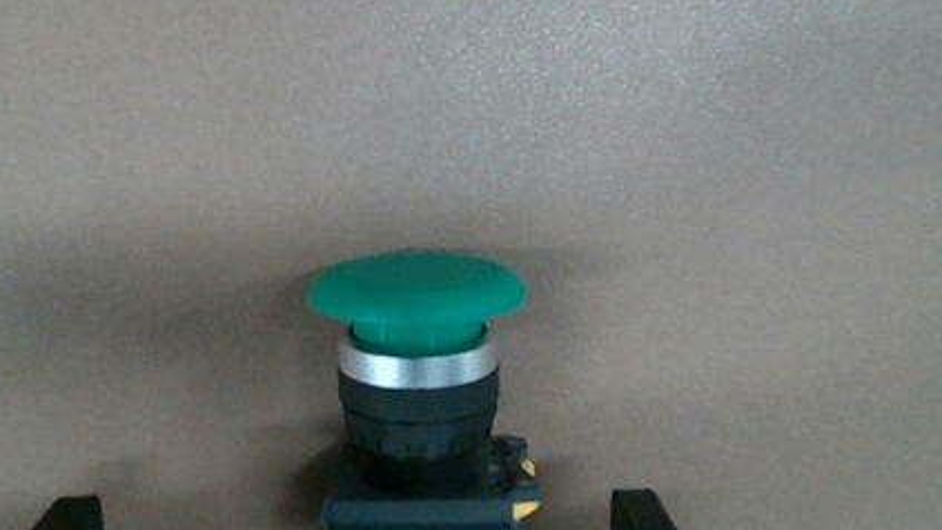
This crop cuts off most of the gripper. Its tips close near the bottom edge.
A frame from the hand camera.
Test item: indicate whether the button at pixel (415, 482) is located left or right of the gripper. -> right
What is the depth value of the button at pixel (415, 482)? Measure in millimeters. Roughly is fine. Spell it out. -> one hundred fifty-three millimetres
